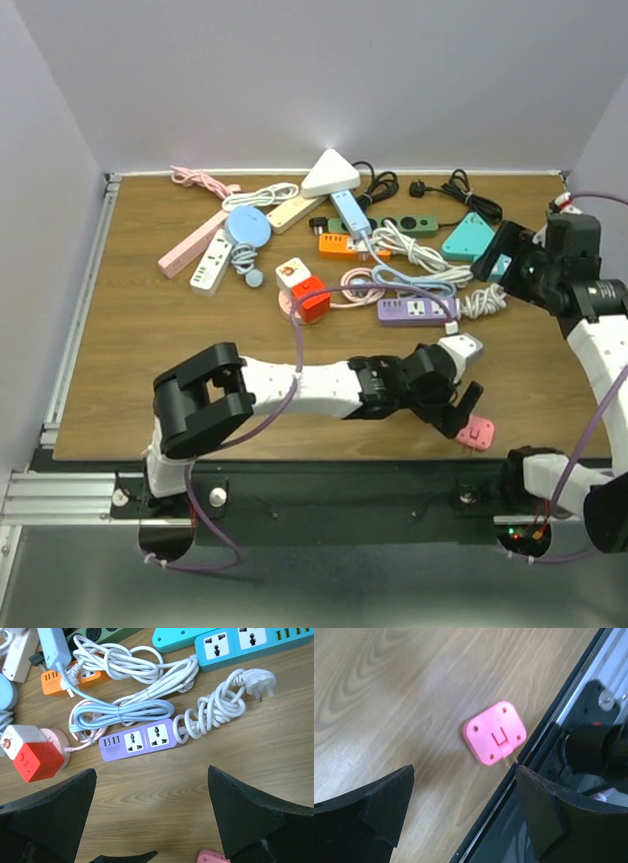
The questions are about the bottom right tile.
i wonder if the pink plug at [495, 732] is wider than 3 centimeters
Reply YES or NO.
YES.

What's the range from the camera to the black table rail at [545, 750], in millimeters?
253 millimeters.

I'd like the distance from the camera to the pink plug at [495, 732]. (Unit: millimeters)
211 millimeters.

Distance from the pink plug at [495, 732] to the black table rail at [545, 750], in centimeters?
8.5 centimeters.

